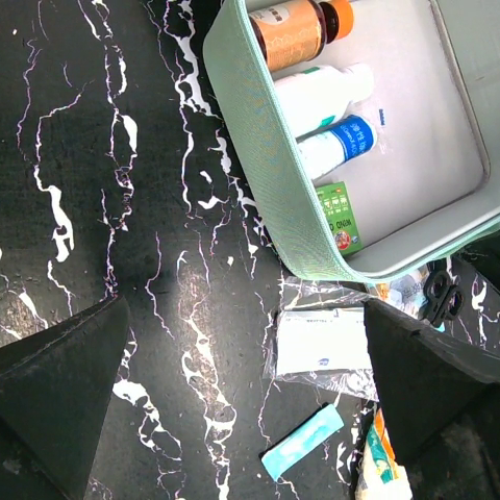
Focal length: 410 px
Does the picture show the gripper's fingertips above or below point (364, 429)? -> The gripper's fingertips appear above point (364, 429) in the picture.
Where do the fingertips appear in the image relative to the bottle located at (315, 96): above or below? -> The fingertips appear below the bottle located at (315, 96) in the image.
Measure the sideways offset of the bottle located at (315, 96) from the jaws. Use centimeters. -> Just about 4.9 centimeters right.
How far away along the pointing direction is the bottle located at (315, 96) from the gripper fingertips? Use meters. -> Looks like 0.194 meters.
